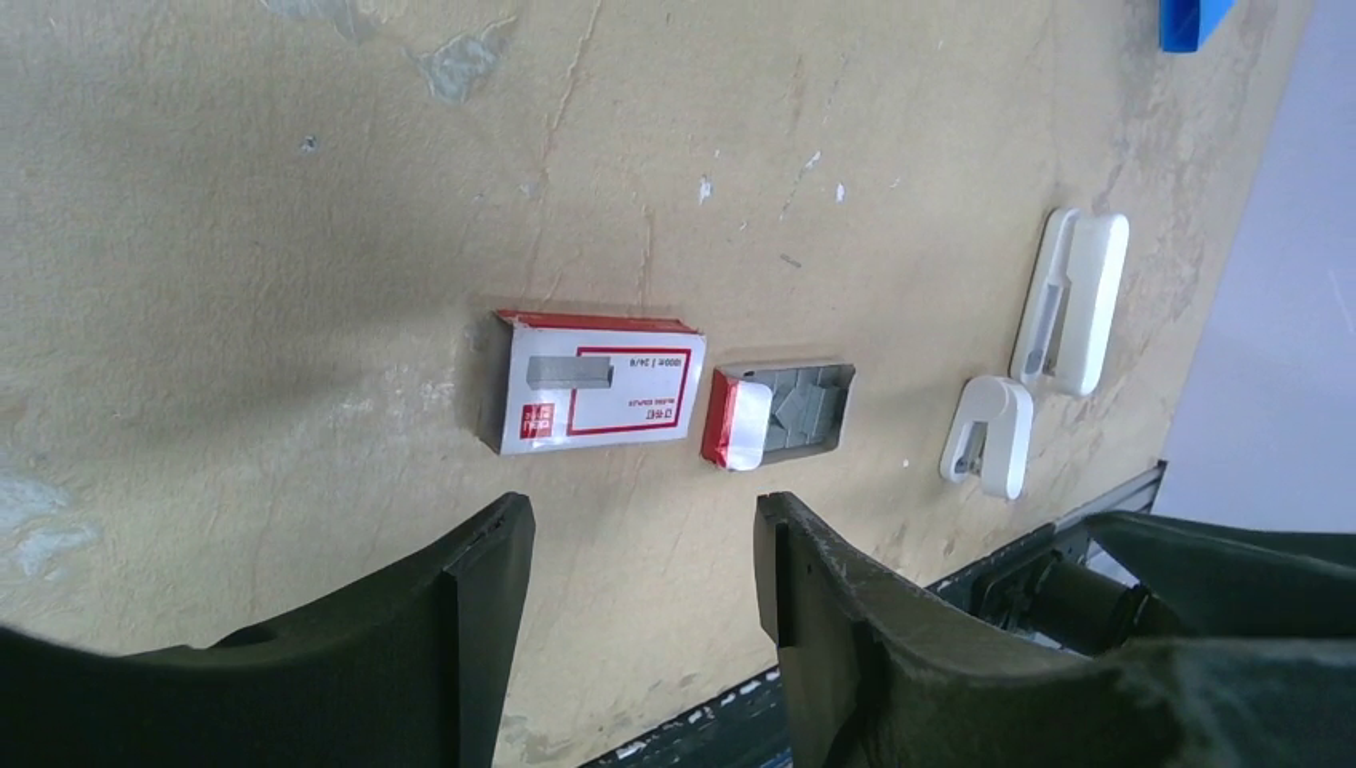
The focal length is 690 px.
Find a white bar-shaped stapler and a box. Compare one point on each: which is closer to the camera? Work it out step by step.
White bar-shaped stapler: at (995, 412), depth ≈ 37.6 cm
Box: at (600, 375), depth ≈ 20.3 cm
Comparison: 20.3 < 37.6
Answer: box
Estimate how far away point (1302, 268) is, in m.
0.628
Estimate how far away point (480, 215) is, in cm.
18.1
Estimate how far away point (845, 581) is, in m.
0.093
